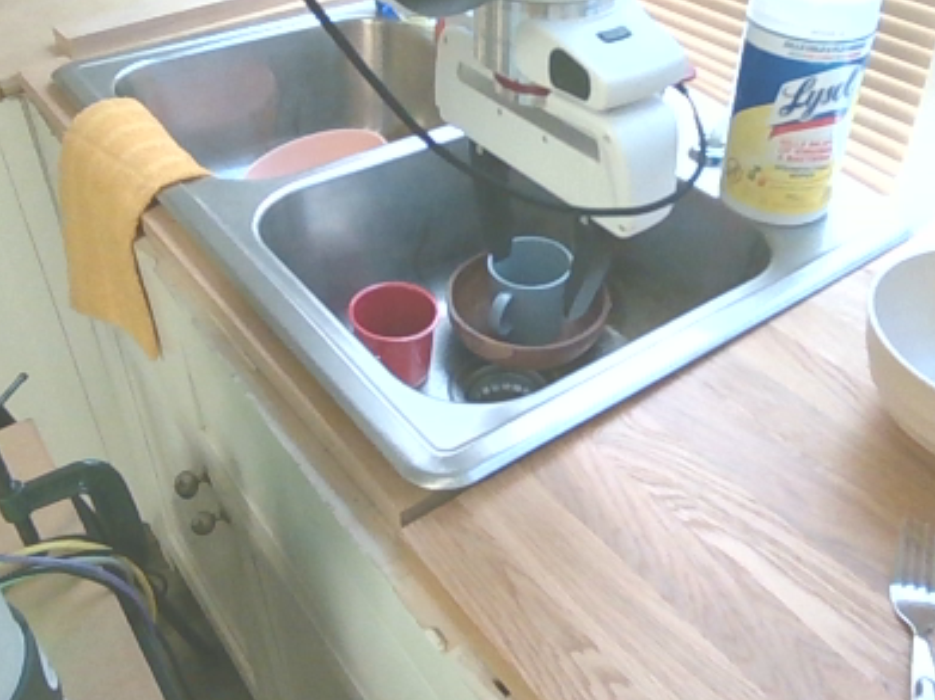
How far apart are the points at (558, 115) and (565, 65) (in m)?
0.054
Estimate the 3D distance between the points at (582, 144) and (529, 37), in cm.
7.1
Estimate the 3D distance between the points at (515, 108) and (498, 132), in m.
0.029
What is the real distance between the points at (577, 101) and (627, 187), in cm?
5.4
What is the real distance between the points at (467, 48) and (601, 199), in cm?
14.0
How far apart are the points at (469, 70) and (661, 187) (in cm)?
16.2
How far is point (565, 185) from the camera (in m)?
0.568
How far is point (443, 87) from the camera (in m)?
0.645
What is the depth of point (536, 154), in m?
0.582
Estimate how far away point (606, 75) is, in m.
0.490
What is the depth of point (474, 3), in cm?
44.8
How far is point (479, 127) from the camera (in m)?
0.625
